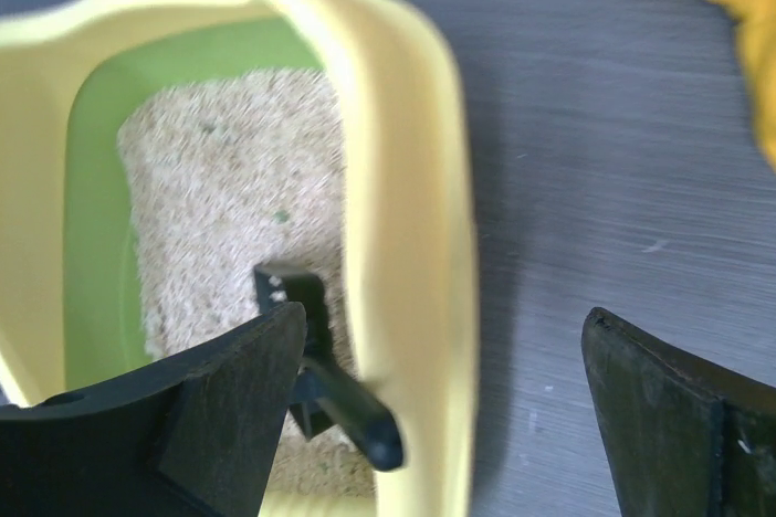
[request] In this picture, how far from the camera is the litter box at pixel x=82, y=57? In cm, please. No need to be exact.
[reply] The camera is 29cm from the litter box at pixel x=82, y=57.
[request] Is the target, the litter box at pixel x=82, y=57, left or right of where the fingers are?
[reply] Confirmed: left.
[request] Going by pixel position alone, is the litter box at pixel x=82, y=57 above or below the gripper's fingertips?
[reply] In the picture, the litter box at pixel x=82, y=57 is above the gripper's fingertips.
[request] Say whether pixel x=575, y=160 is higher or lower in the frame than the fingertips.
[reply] Pixel x=575, y=160 is higher in the frame.
